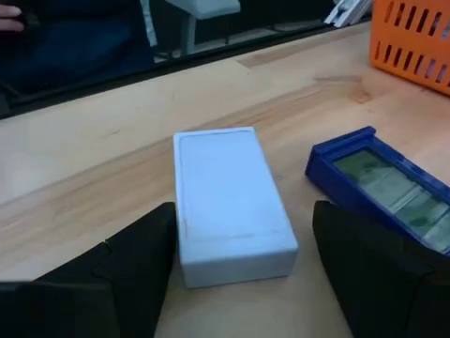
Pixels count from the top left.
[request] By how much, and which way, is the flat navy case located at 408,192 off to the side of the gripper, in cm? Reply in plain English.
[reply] To line the gripper up with the flat navy case located at 408,192, it needs to move 5 centimeters to the right.
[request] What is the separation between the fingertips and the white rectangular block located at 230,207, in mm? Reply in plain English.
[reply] From the fingertips, the distance to the white rectangular block located at 230,207 comes to 16 millimeters.
